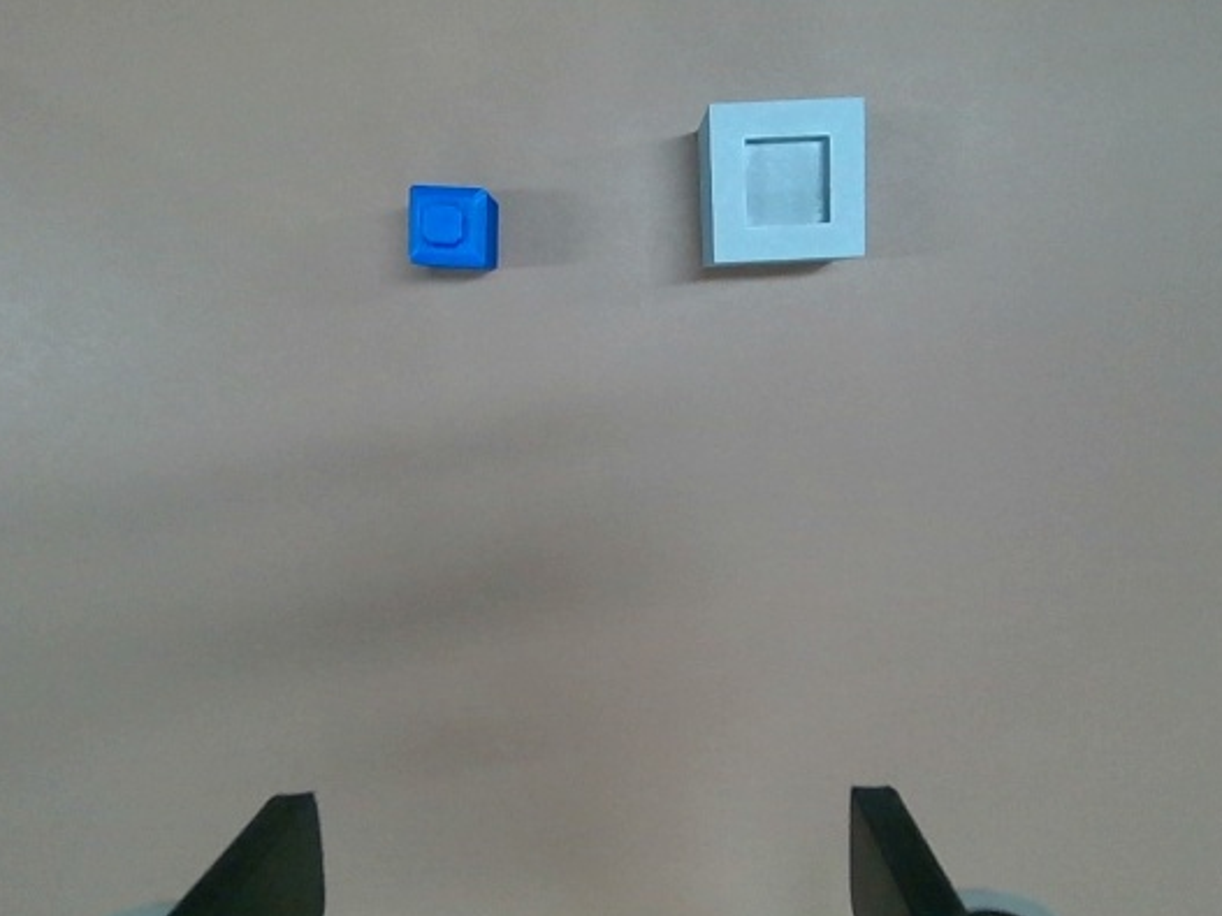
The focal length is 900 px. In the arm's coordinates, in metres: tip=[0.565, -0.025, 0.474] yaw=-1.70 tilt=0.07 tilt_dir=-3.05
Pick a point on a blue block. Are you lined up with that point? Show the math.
Blue block: at (451, 219)
Spot straight below the gripper: (628, 421)
Gap right in the image: about -0.099 m
Gap up in the image: about 0.131 m
Image right, in the arm's axes = (cos(yaw), sin(yaw)) = (cos(-1.70), sin(-1.70)) = (-0.129, -0.992)
Image up, in the arm's axes = (-sin(yaw), cos(yaw)) = (0.992, -0.129)
Move = gap right * image right + gap up * image up = -0.099 * (-0.129, -0.992) + 0.131 * (0.992, -0.129) = (0.143, 0.081) m
New position = tip + move = (0.565, -0.025) + (0.143, 0.081) = (0.708, 0.056) m
Length of the move = sqrt(0.143^2 + 0.081^2) = 0.164 m
Lined up (within 0.02 m)? 0.164 >= 0.02, so no
